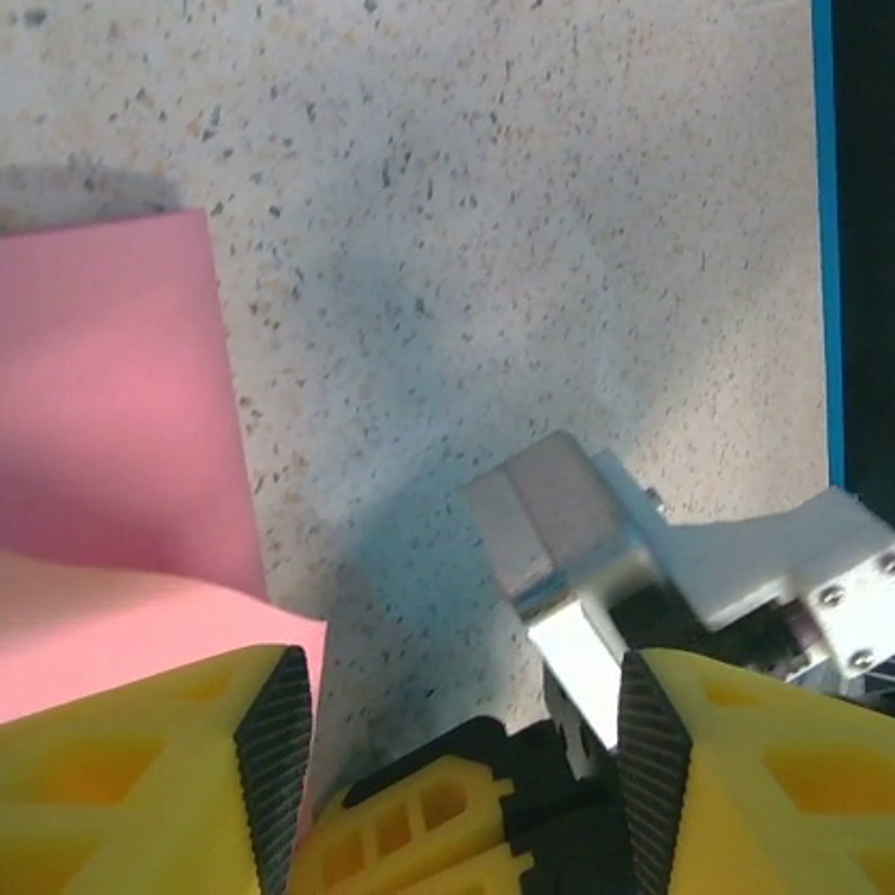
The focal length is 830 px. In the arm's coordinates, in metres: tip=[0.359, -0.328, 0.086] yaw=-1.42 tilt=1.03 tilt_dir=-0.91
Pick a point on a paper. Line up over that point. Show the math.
Paper: pixel (9, 479)
Going straight down, the gripper lands at: (93, 578)
Gap right in the picture: about -0.013 m
Gap up in the picture: about 0.018 m
Picture right, in the arm's axes = (cos(yaw), sin(yaw)) = (cos(-1.42), sin(-1.42)) = (0.150, -0.989)
Picture up, in the arm's axes = (-sin(yaw), cos(yaw)) = (0.989, 0.150)
Move = gap right * picture right + gap up * picture up = -0.013 * (0.150, -0.989) + 0.018 * (0.989, 0.150) = (0.016, 0.016) m
Goal = tip + move = (0.359, -0.328) + (0.016, 0.016) = (0.375, -0.312) m
Distance to move = sqrt(0.016^2 + 0.016^2) = 0.023 m
Lined up before moving (within 0.02 m)? 0.023 >= 0.02, so no
